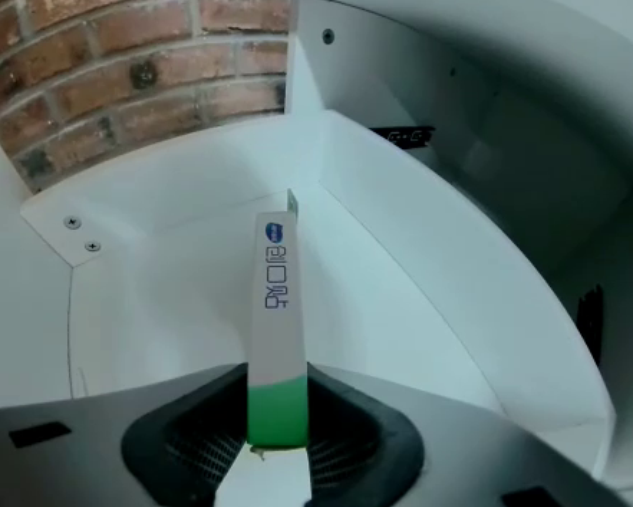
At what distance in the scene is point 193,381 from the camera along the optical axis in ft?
0.39

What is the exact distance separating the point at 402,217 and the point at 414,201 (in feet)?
0.06

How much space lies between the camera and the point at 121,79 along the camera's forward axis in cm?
15.2

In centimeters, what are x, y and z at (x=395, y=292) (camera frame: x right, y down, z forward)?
(6.8, 3.3, 18.4)

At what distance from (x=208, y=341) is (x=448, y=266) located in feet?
0.61

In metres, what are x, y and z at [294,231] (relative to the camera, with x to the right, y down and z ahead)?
(-0.011, -0.012, 0.116)

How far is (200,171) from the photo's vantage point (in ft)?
0.53

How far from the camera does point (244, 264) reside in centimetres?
17.2

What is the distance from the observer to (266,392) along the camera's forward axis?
0.08m

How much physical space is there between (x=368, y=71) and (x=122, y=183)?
0.27 metres

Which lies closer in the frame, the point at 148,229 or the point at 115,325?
the point at 115,325

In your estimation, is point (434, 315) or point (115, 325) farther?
point (434, 315)

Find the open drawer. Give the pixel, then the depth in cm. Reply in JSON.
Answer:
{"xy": [174, 306], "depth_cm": 13.9}

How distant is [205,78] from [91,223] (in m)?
0.24

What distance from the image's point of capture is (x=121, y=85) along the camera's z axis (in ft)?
0.52

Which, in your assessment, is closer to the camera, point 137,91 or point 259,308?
point 259,308

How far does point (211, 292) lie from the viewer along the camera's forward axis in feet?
0.50

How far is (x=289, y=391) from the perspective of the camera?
0.08m
